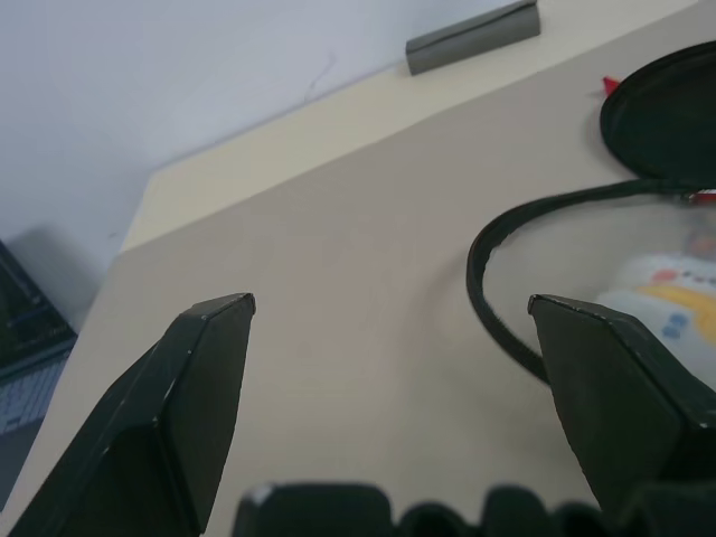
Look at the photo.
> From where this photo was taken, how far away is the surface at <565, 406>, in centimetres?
about 8.8 cm
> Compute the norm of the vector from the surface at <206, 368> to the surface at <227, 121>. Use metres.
about 0.630 m
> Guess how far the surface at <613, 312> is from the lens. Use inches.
about 3.2 in
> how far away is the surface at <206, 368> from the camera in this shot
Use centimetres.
about 7.2 cm
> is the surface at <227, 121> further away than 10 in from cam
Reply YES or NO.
YES
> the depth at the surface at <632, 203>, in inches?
about 10.5 in
